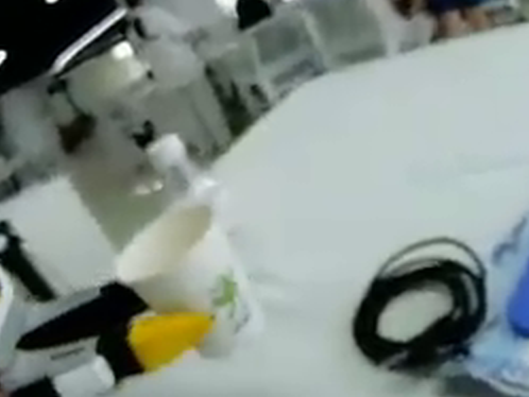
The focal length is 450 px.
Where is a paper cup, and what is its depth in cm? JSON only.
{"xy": [196, 264], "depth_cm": 24.5}
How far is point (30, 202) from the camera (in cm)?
195.2
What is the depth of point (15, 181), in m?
5.22
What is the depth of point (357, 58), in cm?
258.3
